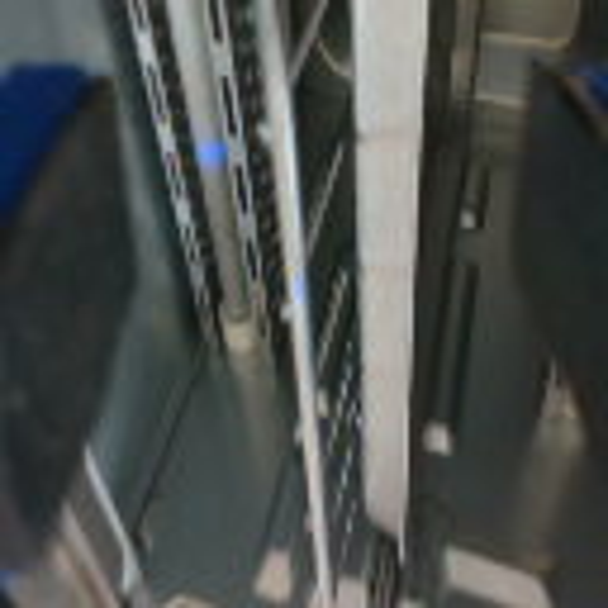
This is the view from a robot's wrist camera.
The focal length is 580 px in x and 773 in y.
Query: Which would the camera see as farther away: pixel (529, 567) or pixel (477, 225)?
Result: Pixel (477, 225).
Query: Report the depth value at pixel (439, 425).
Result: 213 mm.
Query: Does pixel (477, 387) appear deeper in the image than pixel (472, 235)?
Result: No.
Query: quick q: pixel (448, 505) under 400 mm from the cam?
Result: Yes.
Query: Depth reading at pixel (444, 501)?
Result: 199 mm.
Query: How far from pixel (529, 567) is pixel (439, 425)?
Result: 45 mm.
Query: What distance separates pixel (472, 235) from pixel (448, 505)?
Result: 102 mm.
